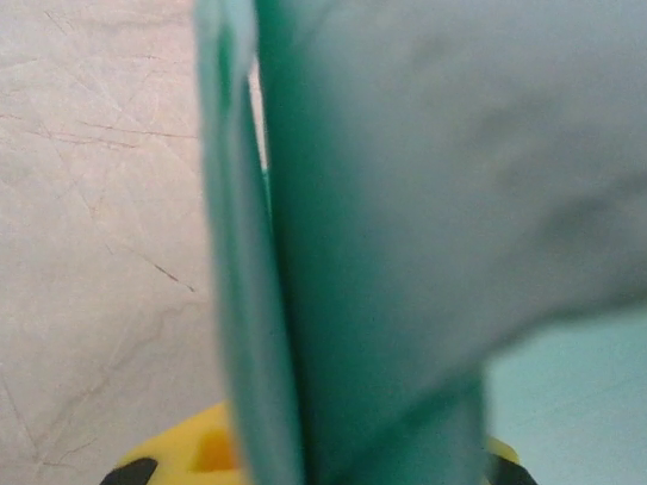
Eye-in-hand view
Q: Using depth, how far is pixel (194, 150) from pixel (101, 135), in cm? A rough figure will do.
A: ~4 centimeters
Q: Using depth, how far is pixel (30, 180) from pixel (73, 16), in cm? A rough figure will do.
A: ~7 centimeters
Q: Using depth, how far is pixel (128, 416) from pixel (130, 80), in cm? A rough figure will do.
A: ~13 centimeters
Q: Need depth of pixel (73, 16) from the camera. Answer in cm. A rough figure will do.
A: ~18 centimeters
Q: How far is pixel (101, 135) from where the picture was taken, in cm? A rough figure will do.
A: ~17 centimeters
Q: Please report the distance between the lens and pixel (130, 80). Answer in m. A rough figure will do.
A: ~0.19 meters
